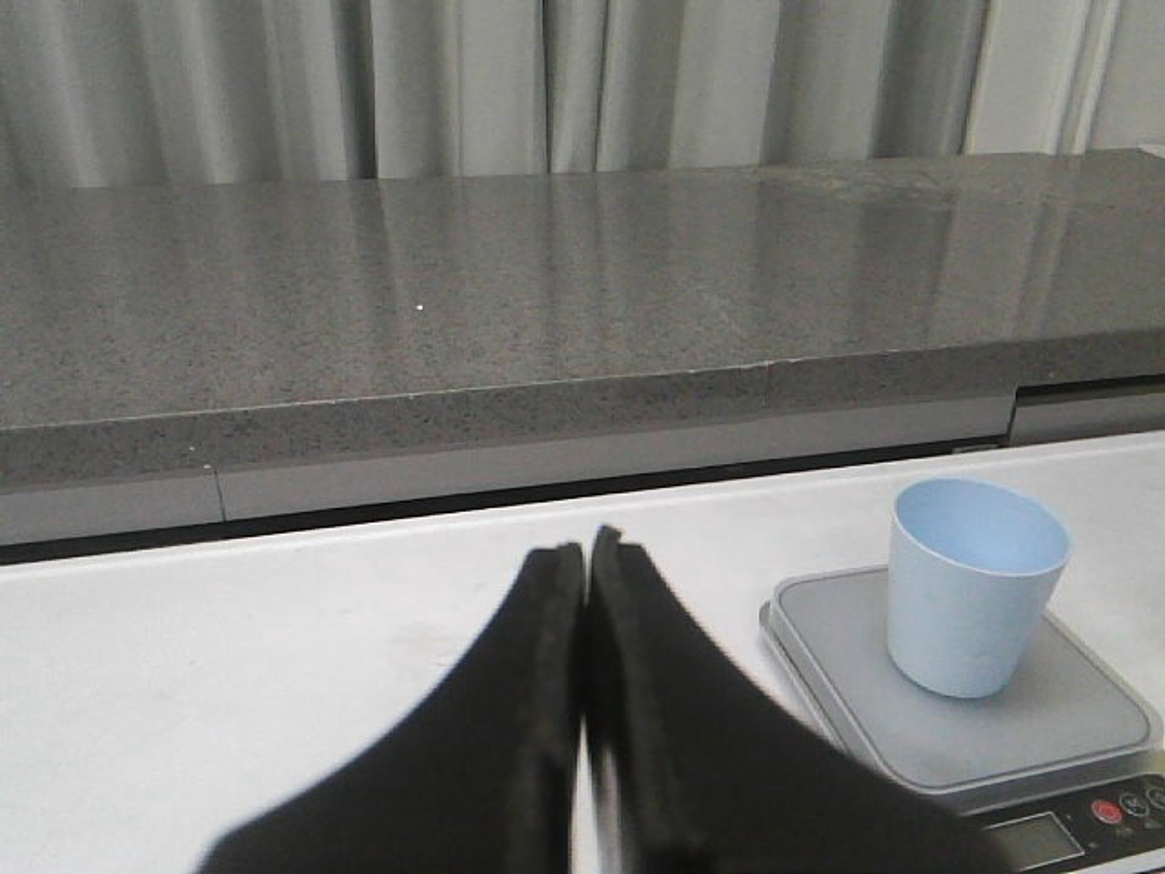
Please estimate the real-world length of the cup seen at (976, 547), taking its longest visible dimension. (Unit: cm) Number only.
9.8

